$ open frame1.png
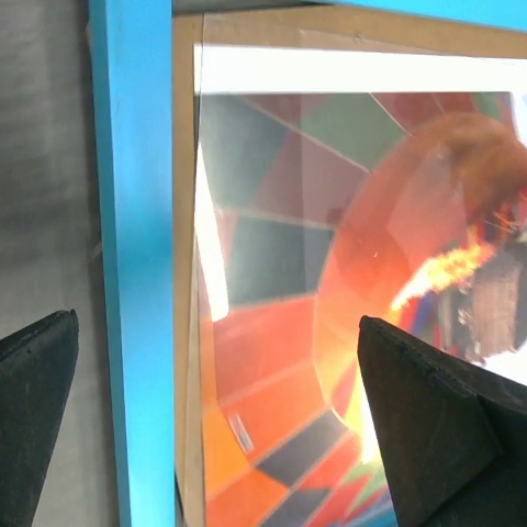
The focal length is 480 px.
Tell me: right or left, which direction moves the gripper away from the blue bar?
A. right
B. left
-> A
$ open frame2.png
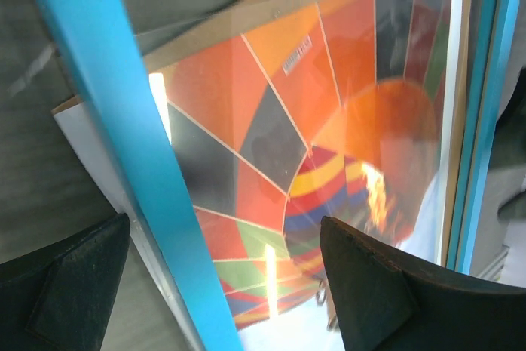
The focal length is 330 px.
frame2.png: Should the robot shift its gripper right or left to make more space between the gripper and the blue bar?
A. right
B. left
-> B
